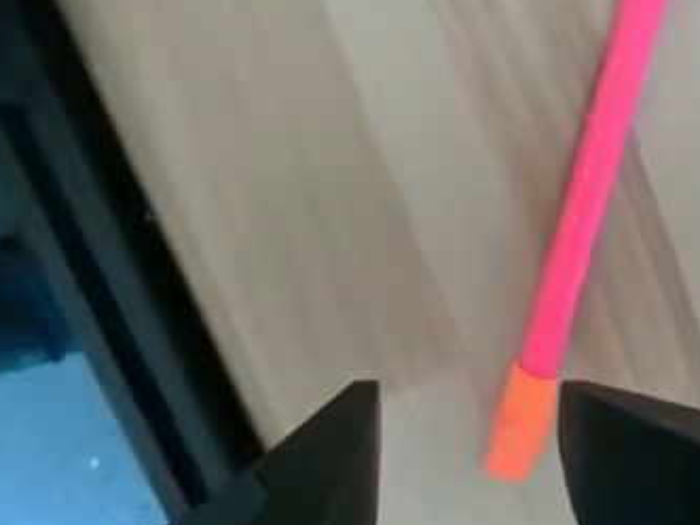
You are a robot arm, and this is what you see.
How far in the gripper's pointing direction does the pink pencil at pixel x=531, y=388 lie beyond the fingertips (mm)?

Around 32 mm to go.

right of the claw: the pink pencil at pixel x=531, y=388?

Yep

